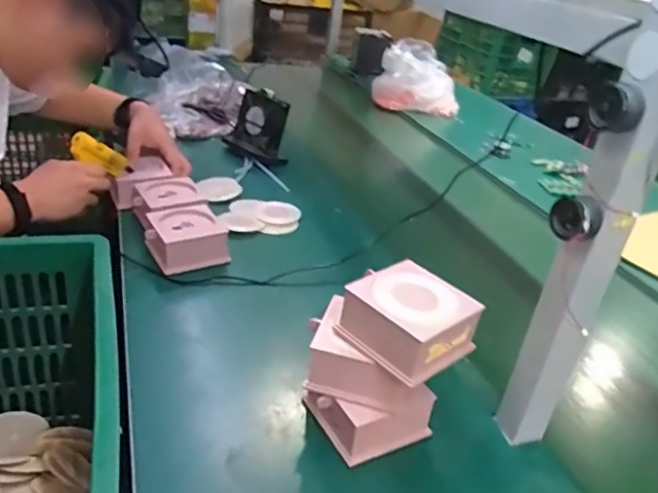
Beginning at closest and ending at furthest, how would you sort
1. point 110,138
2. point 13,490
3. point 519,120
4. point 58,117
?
1. point 13,490
2. point 58,117
3. point 110,138
4. point 519,120

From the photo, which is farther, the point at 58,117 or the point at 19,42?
the point at 58,117

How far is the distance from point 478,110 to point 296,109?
0.772m

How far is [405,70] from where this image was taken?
5.528 feet

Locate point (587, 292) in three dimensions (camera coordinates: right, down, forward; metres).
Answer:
(0.242, 0.044, 0.556)

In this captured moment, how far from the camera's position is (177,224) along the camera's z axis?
91.4cm

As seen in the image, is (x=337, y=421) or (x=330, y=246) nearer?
(x=337, y=421)

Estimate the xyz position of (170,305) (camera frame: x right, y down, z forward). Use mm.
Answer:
(-233, 86, 831)

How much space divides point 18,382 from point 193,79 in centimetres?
99.2

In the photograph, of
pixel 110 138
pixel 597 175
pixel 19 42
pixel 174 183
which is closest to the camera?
pixel 597 175

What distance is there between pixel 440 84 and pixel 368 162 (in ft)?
1.055

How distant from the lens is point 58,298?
698 millimetres

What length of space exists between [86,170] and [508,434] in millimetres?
723

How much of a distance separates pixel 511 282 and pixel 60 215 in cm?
76.1

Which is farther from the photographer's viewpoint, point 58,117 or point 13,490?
point 58,117

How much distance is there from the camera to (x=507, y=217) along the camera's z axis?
1413 millimetres

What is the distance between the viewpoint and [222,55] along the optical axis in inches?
79.82

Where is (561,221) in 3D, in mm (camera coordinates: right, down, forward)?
(210, -23, 536)

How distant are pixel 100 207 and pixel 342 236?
0.426m

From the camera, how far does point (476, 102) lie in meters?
1.804

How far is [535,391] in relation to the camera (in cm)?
61.3

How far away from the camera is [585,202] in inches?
20.38

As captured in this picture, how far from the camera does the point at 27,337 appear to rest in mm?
711
